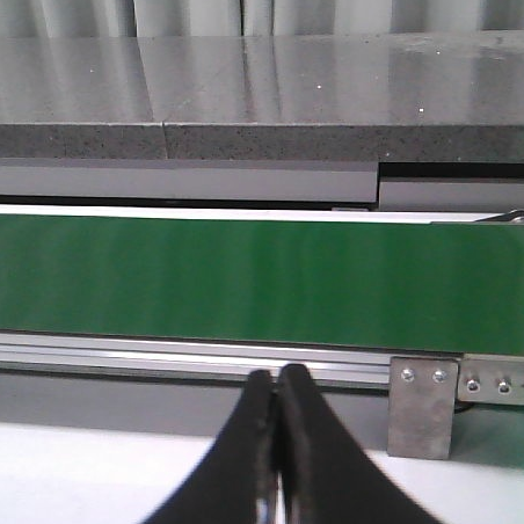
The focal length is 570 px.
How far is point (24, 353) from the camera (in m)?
0.331
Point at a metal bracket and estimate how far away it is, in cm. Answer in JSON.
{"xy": [421, 383], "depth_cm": 29.8}
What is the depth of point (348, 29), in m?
1.191
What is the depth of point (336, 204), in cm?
63.1
